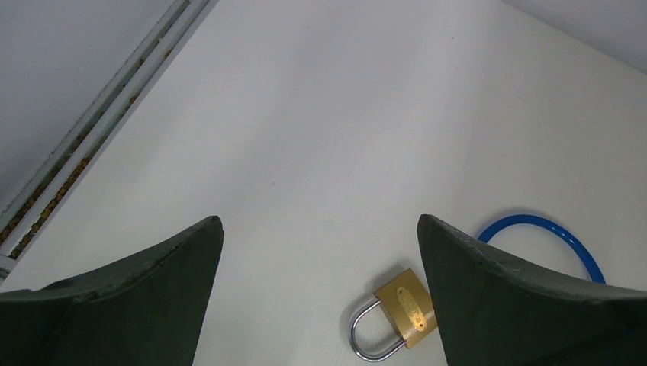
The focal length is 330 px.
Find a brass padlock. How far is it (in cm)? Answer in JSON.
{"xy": [403, 297], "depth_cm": 34.6}
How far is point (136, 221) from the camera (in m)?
0.336
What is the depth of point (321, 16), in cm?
46.3
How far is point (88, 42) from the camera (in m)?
0.355
